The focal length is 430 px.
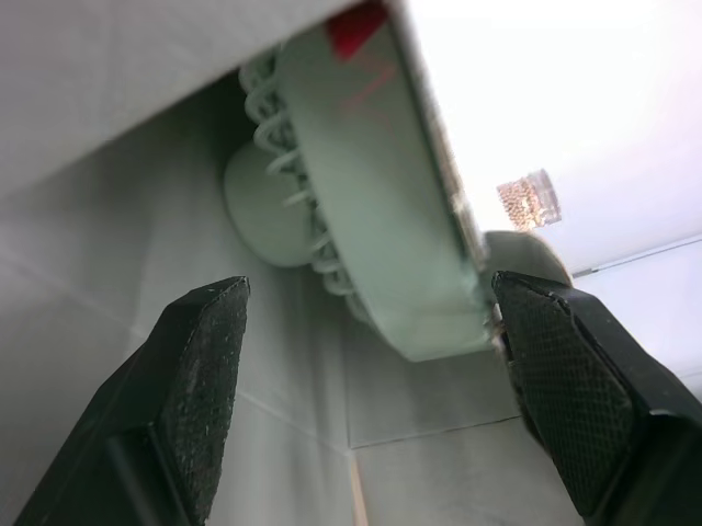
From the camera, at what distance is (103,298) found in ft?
0.327

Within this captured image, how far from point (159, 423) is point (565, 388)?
0.062m

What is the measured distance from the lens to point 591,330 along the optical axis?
0.067m

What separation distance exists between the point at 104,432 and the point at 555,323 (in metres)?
0.070

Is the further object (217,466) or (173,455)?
(217,466)

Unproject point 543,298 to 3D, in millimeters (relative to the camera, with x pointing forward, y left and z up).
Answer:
(79, -34, -5)

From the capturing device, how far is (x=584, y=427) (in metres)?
0.067

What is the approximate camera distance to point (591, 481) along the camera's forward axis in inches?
2.55

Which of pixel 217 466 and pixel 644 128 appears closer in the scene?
pixel 217 466

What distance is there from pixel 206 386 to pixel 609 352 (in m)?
0.062

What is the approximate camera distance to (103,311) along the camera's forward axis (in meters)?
0.099

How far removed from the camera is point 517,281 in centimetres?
9.1

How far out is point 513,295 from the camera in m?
0.091

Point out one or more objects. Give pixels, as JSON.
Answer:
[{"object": "fan", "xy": [384, 218]}]

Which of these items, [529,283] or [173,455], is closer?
[173,455]

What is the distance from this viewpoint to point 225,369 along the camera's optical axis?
0.085 m

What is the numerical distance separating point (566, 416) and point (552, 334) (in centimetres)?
1.3

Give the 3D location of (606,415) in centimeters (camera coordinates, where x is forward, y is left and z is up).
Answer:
(6.2, -3.6, -2.1)
